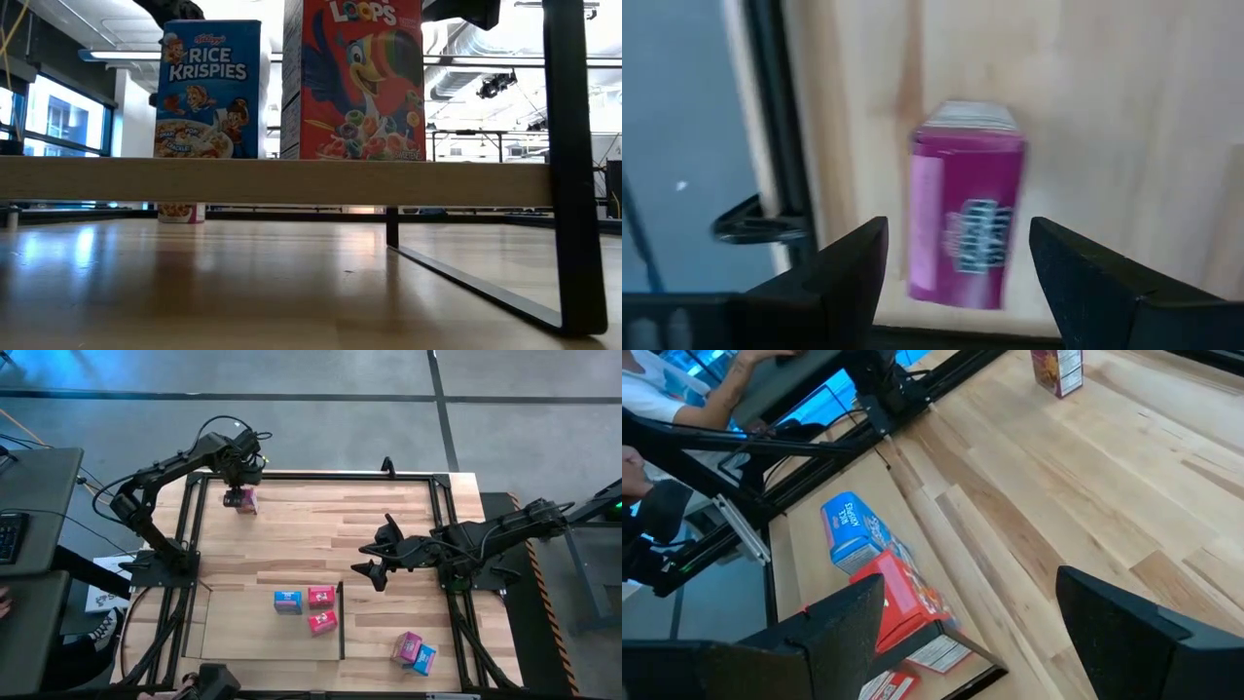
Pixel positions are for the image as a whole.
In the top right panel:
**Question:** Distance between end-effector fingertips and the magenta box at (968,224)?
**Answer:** I estimate 0.4 centimeters.

